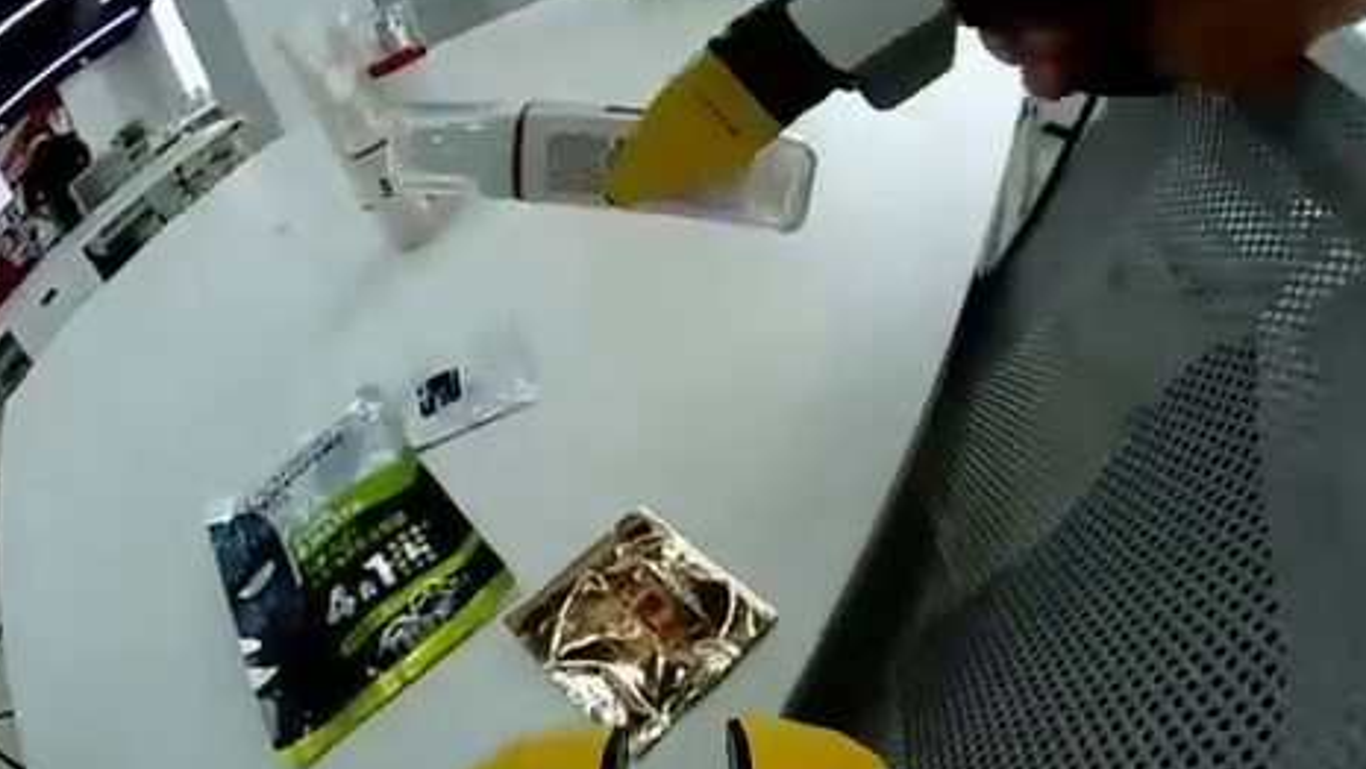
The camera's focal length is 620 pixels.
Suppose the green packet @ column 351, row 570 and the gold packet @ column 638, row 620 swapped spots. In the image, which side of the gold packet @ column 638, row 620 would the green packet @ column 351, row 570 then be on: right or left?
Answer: right
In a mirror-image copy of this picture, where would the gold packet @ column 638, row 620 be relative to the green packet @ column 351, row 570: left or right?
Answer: left
